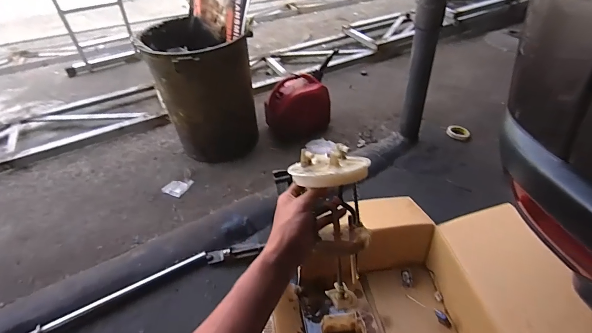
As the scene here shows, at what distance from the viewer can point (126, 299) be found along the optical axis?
1.054 meters

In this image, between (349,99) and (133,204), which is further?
(349,99)

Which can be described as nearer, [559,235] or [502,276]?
[559,235]

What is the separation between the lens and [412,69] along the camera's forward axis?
132.3cm

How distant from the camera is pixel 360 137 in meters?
1.636

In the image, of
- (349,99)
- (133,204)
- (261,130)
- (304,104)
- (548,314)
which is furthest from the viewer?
(349,99)

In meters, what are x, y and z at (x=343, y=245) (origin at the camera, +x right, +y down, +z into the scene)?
(0.077, 0.128, 0.534)

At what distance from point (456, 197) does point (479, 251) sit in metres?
0.489

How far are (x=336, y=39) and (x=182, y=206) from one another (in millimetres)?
1762

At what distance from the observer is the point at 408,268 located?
1.051 m

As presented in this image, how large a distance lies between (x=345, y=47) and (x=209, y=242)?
1941mm

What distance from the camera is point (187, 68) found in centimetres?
119.9

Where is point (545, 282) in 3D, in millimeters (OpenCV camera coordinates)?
(538, 250, 704)

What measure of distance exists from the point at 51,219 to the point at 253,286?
1.306 metres

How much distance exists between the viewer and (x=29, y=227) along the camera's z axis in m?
1.314

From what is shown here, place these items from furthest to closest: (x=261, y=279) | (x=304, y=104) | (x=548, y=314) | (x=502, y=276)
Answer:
(x=304, y=104) > (x=502, y=276) > (x=548, y=314) > (x=261, y=279)

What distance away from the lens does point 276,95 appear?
1.577 metres

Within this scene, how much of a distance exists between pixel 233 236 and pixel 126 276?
0.370 m

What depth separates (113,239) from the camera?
125.5 centimetres

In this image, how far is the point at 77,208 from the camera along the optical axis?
1.371 meters

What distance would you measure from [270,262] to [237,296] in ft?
0.188

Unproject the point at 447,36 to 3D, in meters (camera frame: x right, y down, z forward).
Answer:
(1.117, -0.960, 2.398)

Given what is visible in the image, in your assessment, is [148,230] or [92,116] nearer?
[148,230]
